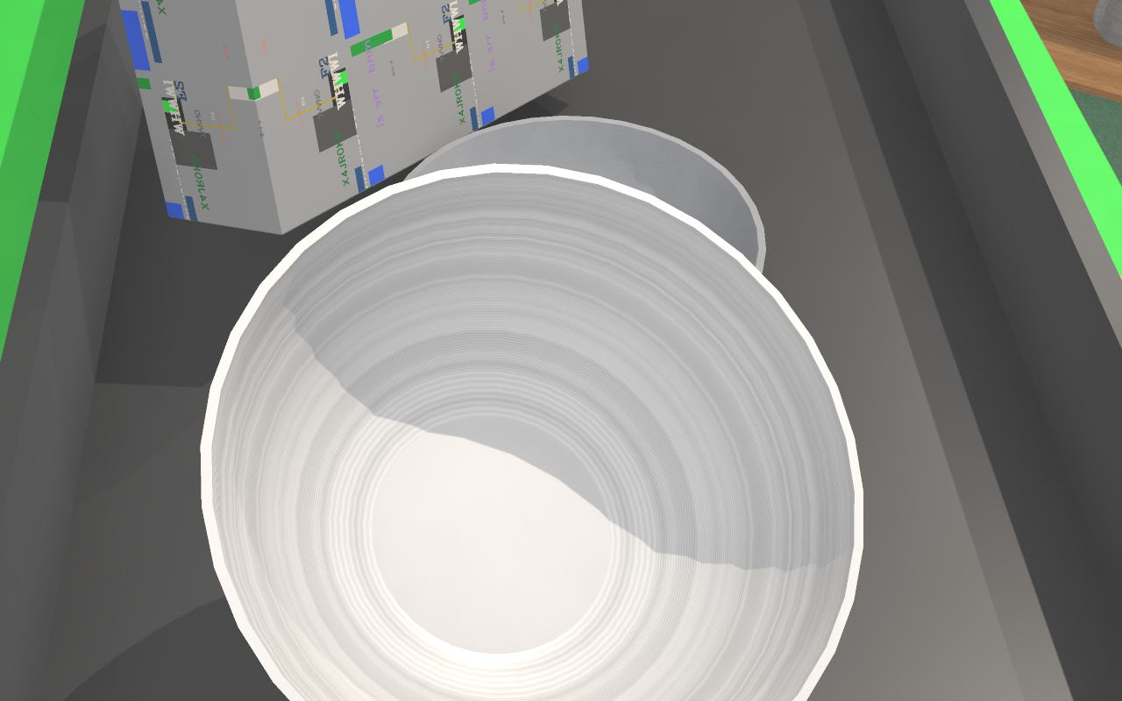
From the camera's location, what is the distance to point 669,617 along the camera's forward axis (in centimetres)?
52.7

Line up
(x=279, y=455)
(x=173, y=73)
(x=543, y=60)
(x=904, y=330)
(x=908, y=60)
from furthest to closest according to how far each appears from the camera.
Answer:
(x=908, y=60) > (x=543, y=60) > (x=904, y=330) > (x=173, y=73) > (x=279, y=455)

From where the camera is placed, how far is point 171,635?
1.829ft

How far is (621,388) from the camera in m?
0.551

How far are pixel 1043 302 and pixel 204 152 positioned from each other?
333 mm

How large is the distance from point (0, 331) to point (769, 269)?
0.325 meters

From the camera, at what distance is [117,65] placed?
710mm

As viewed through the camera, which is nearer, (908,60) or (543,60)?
(543,60)

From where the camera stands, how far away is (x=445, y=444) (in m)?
0.540

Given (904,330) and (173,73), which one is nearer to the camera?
(173,73)

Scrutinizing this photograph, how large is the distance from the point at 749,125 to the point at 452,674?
0.357m

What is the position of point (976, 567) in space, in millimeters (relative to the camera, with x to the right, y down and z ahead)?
(151, 79, 587)

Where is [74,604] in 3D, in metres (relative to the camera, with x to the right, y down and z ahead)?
(-0.171, 0.089, 0.566)

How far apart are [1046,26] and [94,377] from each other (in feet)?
6.576

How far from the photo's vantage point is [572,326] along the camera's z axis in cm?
54.6

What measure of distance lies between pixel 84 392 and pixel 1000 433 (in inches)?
14.09

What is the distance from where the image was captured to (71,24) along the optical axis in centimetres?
82.4

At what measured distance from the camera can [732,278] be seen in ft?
1.694

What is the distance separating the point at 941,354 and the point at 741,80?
0.201 metres

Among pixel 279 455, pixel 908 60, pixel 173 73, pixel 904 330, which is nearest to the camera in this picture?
pixel 279 455

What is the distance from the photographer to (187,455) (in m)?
0.615

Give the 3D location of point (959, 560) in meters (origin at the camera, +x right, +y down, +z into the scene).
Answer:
(0.146, 0.077, 0.590)
